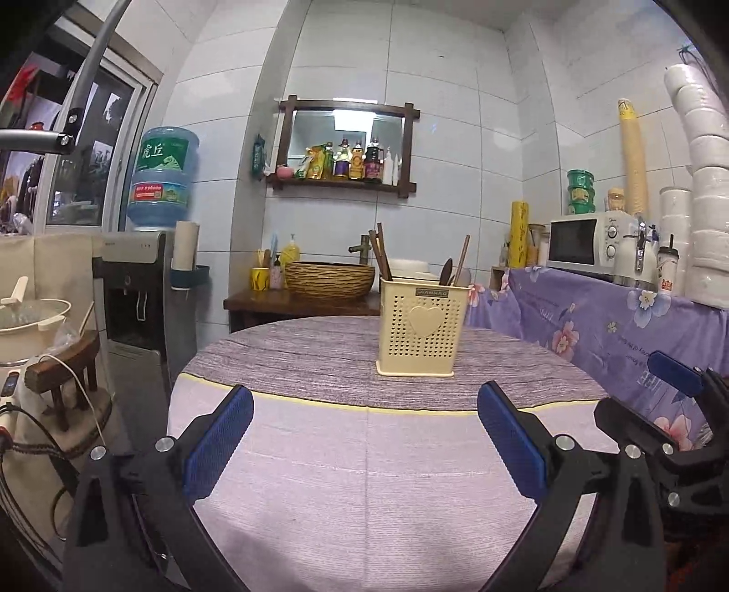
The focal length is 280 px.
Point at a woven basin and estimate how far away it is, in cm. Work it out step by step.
Pixel: (312, 278)
Endpoints: (328, 297), (330, 263)
Span in the image = sqrt((330 - 328)**2 + (297 - 263)**2) = 34 px
Real span ~ 12.8 cm
Distance from the camera = focal length * real span / span in the image = 280 * 12.8 / 34 = 105.4 cm
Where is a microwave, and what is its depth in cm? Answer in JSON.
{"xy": [583, 241], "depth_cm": 84.6}
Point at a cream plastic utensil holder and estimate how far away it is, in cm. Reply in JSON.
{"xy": [421, 317], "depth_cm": 42.6}
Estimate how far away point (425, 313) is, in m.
0.425
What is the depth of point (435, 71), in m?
1.235
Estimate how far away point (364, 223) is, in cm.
139.7
